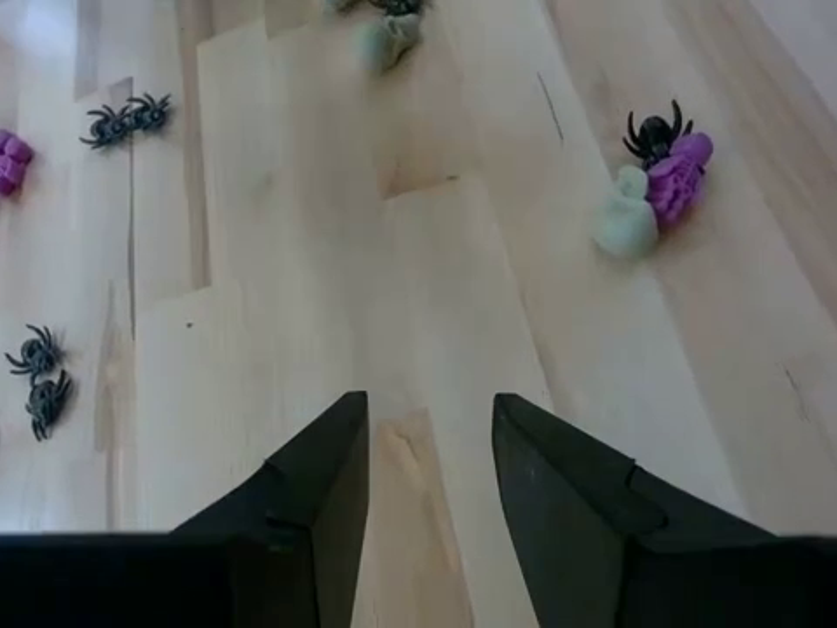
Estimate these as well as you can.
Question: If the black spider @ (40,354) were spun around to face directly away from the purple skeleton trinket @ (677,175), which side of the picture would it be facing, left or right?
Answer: left

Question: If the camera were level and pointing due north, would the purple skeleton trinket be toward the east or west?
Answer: east

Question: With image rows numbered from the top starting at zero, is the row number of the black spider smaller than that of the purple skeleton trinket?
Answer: no

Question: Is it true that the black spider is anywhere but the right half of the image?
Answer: yes

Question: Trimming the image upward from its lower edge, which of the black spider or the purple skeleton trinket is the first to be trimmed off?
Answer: the black spider

